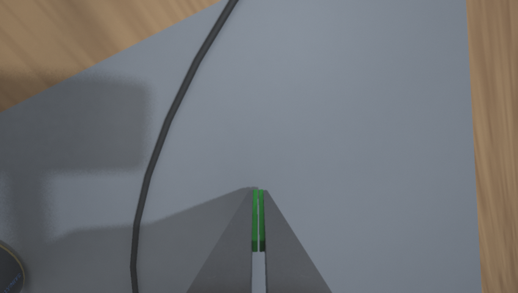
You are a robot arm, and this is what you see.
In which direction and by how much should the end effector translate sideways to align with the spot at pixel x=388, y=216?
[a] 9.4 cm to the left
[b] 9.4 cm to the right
[b]
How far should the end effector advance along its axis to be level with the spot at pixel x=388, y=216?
2.3 cm
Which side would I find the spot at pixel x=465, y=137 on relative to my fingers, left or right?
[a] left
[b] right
[b]
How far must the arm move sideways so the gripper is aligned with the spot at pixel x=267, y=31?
0.4 cm to the right
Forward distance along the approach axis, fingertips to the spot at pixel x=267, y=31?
1.8 cm
